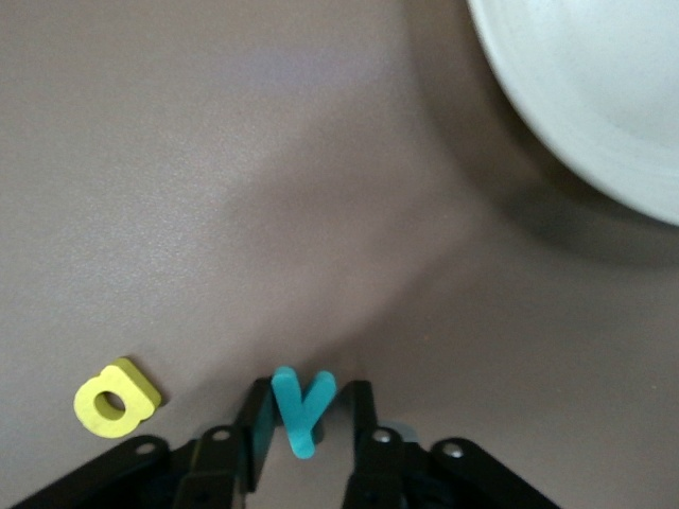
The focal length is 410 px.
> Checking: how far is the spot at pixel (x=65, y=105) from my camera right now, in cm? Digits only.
14.1
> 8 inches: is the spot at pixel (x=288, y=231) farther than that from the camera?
no
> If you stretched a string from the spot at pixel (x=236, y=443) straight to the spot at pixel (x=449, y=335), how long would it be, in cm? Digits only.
8.6
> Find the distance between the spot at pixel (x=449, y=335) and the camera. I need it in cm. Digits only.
15.7
